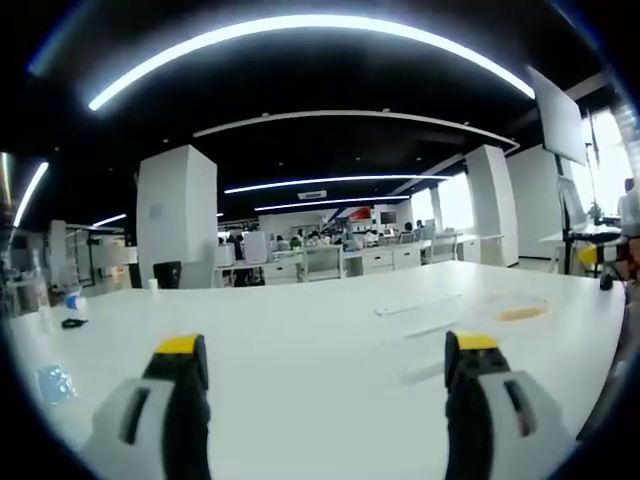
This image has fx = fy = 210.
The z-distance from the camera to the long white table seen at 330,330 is 19.5 in.
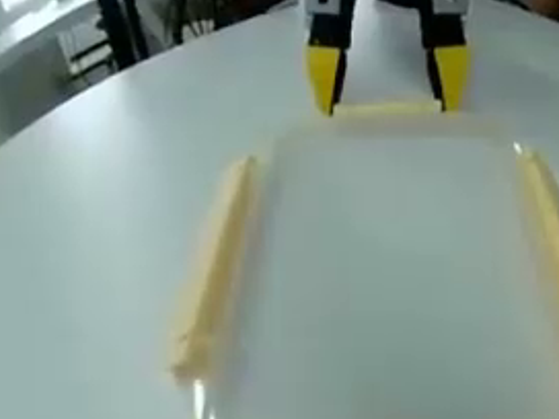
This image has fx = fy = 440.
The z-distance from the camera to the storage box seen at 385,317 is 6.2 in.
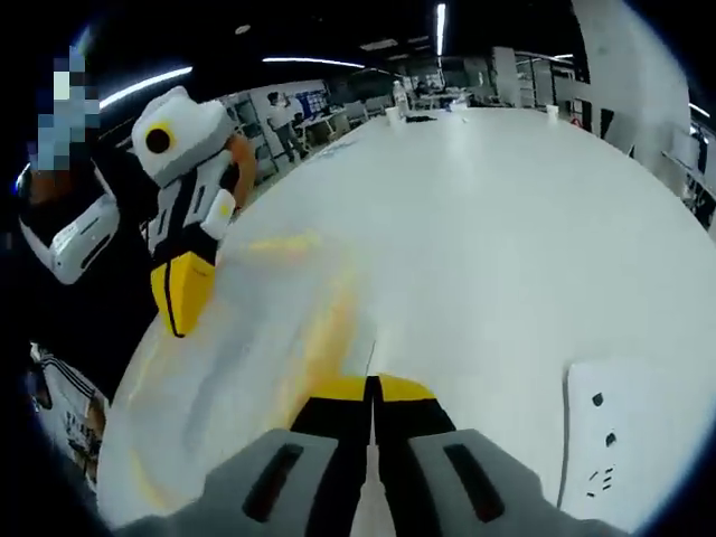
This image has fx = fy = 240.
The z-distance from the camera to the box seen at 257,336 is 8.2 in.
